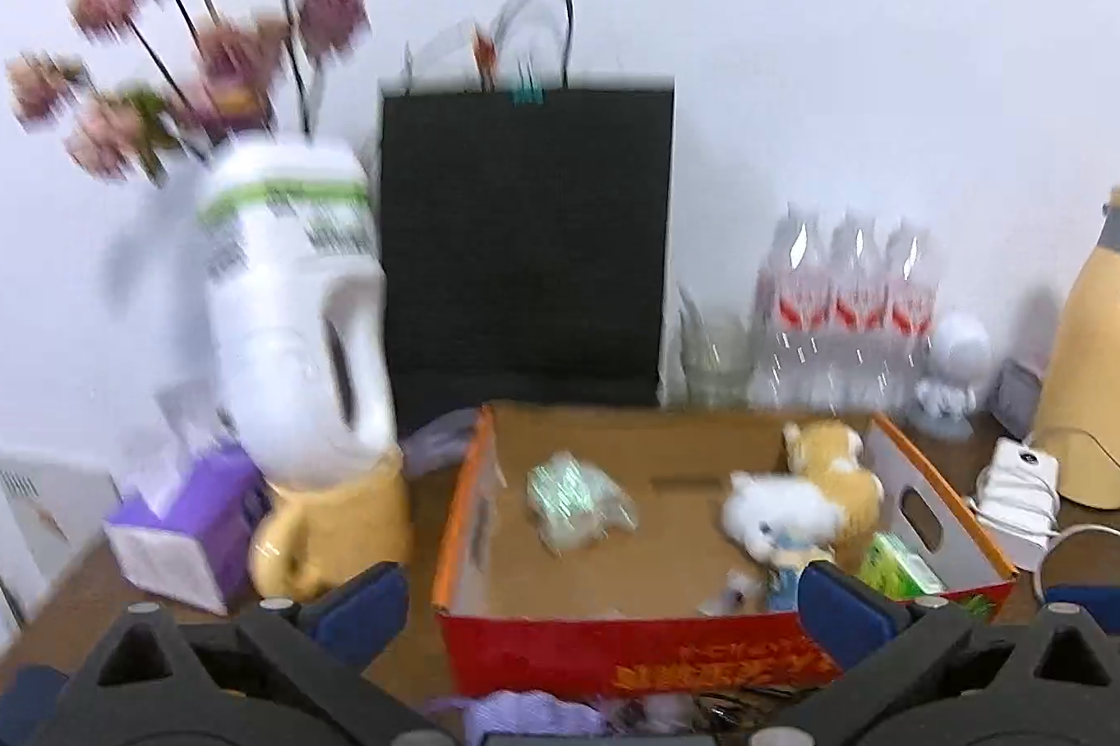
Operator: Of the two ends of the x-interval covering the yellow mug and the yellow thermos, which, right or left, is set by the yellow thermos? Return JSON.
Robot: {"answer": "right"}
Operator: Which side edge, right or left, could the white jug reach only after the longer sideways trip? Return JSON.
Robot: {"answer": "right"}
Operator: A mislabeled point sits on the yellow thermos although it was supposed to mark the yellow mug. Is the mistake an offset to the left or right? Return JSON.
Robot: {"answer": "right"}
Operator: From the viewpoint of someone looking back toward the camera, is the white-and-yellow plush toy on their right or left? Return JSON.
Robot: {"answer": "left"}
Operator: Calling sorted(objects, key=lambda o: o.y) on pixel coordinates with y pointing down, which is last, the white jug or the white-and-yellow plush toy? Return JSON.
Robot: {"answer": "the white-and-yellow plush toy"}
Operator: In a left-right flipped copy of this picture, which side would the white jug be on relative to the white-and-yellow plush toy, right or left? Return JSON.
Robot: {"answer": "right"}
